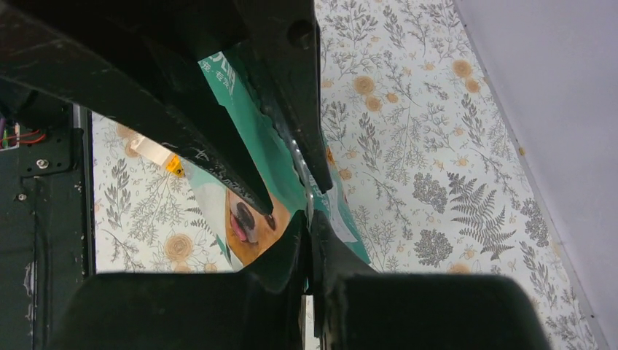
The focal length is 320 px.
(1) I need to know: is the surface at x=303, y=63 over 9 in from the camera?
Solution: No
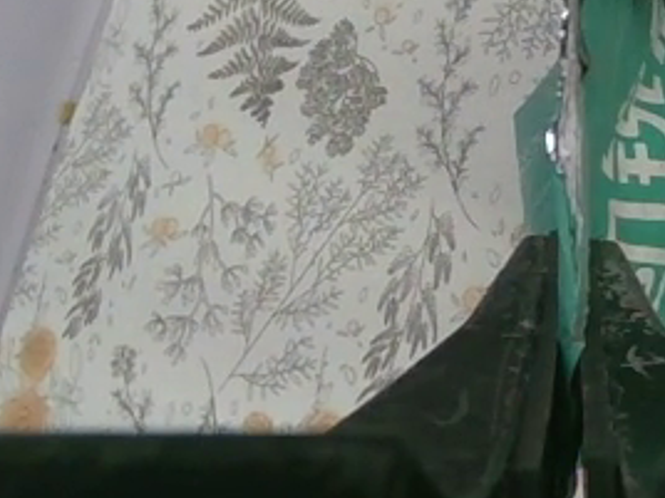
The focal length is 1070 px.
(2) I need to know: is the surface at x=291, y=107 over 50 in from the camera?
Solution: No
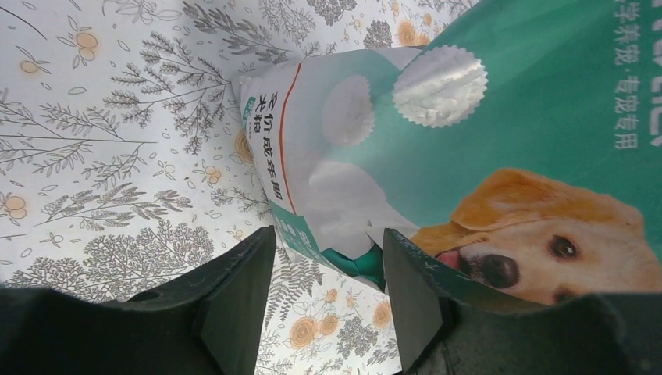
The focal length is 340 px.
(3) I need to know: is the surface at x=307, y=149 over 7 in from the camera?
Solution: Yes
